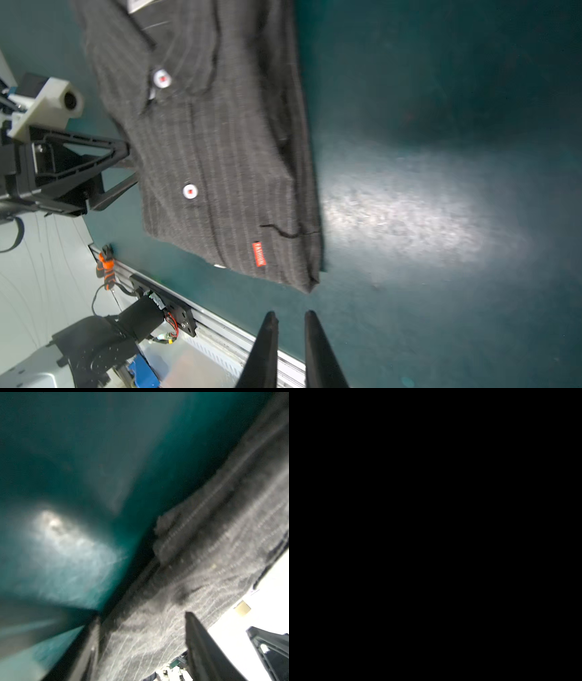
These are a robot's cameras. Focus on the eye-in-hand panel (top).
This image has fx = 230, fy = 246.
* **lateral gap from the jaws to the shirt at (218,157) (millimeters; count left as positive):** 47
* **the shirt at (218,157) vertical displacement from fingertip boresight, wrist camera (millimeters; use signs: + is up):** 34
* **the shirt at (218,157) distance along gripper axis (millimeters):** 107
